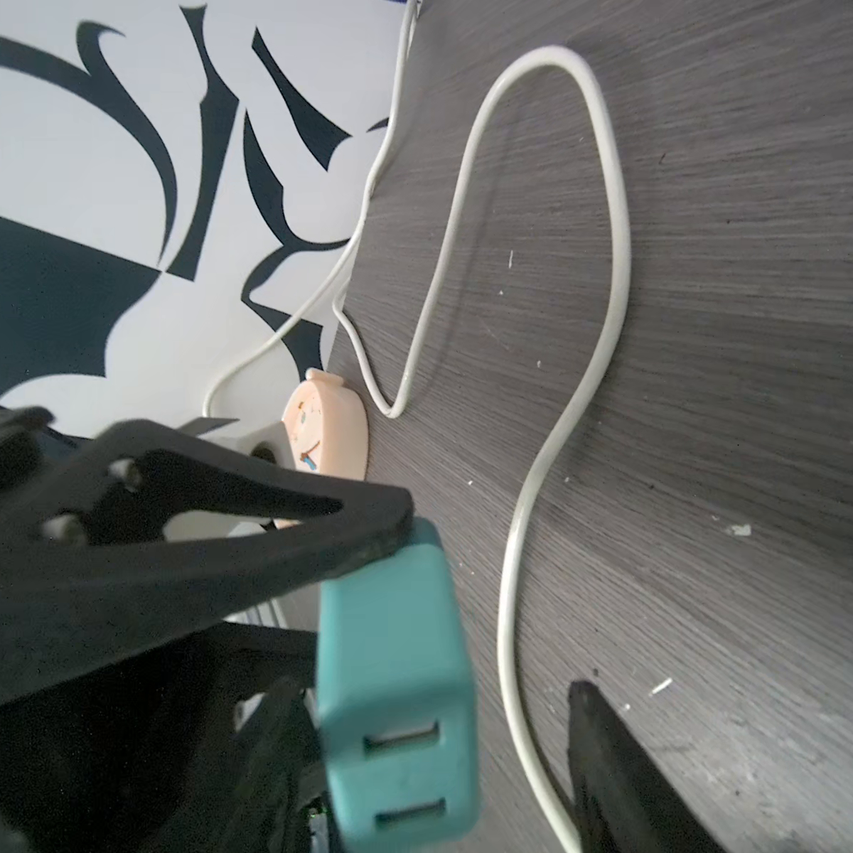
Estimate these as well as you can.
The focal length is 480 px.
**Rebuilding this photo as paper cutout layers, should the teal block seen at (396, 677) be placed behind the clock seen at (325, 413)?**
no

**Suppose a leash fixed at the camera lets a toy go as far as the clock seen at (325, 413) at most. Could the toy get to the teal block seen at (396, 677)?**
yes

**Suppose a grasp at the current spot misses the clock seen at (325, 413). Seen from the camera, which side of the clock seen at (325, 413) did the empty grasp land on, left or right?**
right

